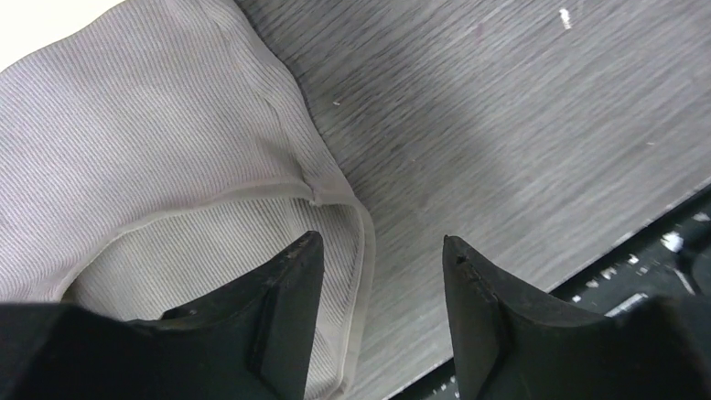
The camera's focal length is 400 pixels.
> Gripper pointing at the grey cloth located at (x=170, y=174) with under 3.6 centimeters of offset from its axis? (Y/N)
N.
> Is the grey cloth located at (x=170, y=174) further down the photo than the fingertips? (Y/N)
N.
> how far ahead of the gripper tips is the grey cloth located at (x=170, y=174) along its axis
3.2 centimeters.
